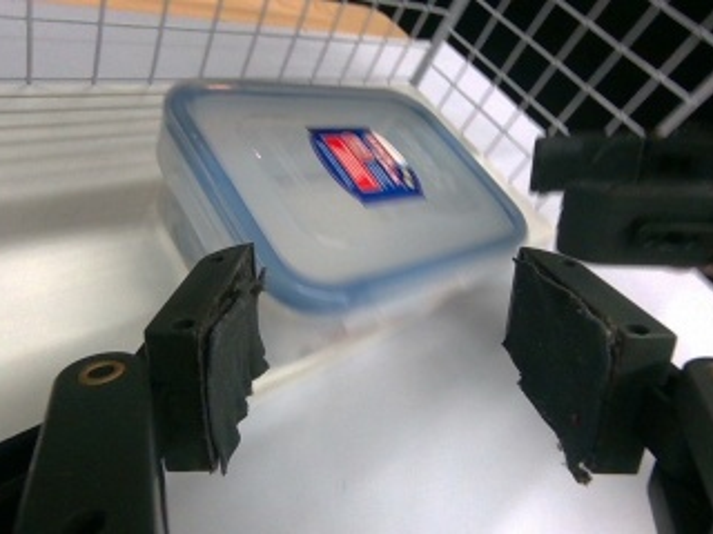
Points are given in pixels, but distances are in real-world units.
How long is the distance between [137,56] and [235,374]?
0.705ft

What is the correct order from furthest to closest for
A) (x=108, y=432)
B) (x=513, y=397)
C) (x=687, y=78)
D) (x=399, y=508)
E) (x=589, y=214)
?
(x=687, y=78) > (x=513, y=397) > (x=399, y=508) > (x=589, y=214) > (x=108, y=432)

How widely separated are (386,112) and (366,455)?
13.4 cm

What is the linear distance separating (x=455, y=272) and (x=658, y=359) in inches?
3.44

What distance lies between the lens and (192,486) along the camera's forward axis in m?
0.14

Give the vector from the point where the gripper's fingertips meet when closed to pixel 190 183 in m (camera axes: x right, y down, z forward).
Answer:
(-0.055, -0.032, 0.027)

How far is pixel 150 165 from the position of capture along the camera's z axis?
0.637 ft

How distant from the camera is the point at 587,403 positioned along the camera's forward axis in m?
0.08

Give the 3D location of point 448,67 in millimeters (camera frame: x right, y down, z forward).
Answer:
(85, -185, 450)

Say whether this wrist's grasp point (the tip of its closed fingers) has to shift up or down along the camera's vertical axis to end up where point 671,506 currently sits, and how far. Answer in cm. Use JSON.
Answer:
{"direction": "down", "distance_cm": 2.5}

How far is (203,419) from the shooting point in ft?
0.24

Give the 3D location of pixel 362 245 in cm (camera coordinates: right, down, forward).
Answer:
(0.1, -0.6, 14.2)

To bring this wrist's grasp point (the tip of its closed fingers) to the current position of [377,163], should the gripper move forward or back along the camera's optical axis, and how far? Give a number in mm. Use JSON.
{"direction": "forward", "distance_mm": 58}

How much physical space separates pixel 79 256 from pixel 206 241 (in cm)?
4.7

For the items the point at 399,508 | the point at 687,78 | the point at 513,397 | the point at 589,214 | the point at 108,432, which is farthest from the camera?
the point at 687,78

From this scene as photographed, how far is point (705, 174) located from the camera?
18.4 cm

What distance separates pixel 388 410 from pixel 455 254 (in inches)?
2.80

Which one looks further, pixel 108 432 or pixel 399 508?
pixel 399 508

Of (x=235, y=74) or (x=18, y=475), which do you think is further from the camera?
(x=235, y=74)

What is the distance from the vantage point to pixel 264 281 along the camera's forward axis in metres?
0.12

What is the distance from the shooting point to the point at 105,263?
0.517ft

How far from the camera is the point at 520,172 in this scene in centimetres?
38.5

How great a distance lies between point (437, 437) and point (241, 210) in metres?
0.12

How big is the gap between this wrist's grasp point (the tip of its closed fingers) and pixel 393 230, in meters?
0.04

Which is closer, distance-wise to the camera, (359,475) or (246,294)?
(246,294)

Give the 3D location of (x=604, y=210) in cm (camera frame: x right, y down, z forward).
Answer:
(7.1, -1.6, 14.1)

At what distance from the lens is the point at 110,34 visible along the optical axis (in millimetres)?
240
